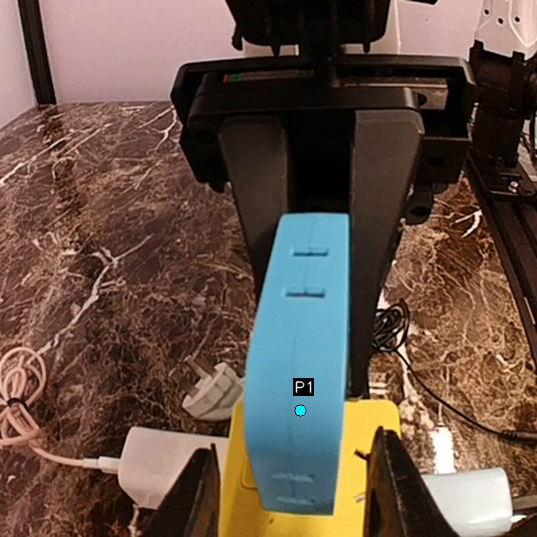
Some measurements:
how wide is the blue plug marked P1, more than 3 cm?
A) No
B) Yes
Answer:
A)
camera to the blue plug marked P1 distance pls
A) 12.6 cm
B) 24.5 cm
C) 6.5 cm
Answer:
C)
